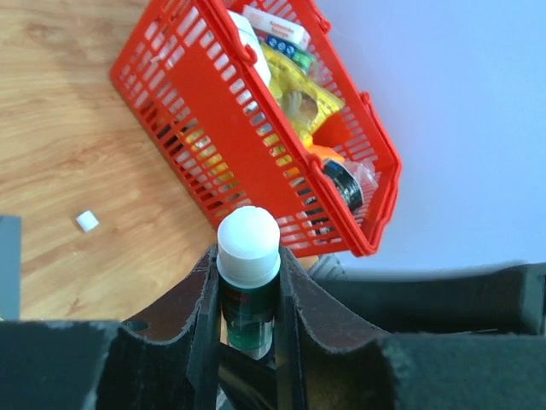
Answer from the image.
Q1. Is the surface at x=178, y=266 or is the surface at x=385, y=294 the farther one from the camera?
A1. The surface at x=178, y=266.

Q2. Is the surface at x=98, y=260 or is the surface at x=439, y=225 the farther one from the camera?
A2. The surface at x=439, y=225.

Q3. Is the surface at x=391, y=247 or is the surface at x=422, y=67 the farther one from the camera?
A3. The surface at x=391, y=247.

